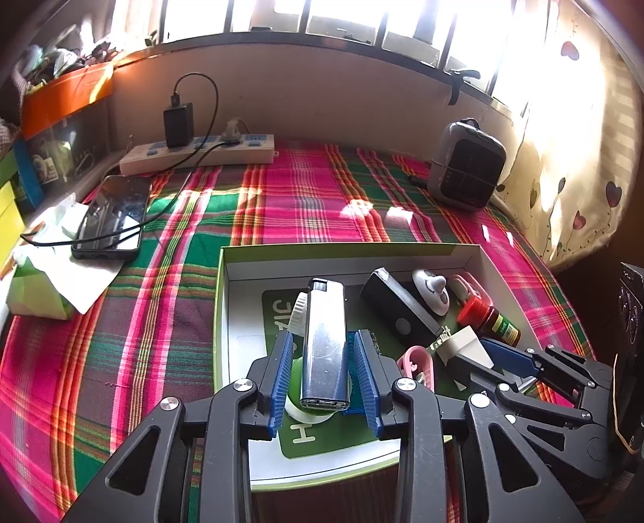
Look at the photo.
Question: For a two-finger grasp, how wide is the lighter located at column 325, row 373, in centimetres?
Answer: Approximately 2.1 cm.

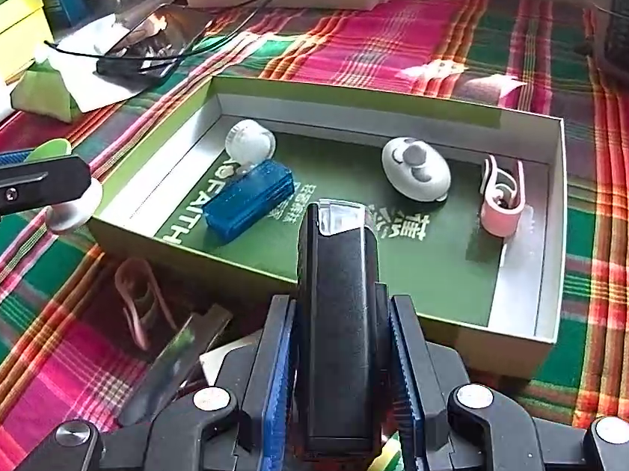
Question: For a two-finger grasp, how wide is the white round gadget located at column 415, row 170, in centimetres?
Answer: Approximately 3.7 cm.

